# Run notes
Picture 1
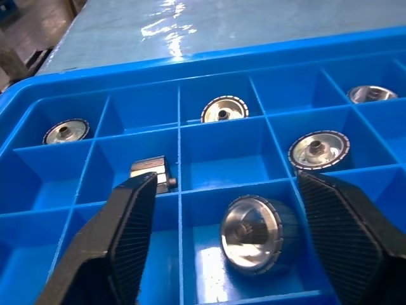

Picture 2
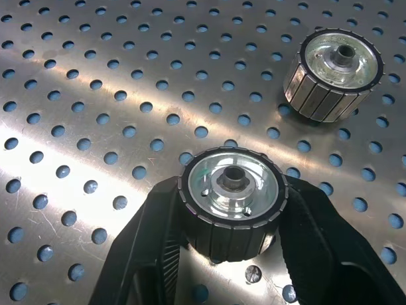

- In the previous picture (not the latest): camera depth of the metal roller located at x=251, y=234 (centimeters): 11
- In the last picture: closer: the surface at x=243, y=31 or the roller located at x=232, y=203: roller located at x=232, y=203
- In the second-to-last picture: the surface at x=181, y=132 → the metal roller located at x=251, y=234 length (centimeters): 7
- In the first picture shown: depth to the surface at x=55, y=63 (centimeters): 33
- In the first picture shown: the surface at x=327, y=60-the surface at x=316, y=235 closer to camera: surface at x=316, y=235
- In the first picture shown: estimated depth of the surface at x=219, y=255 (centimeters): 13
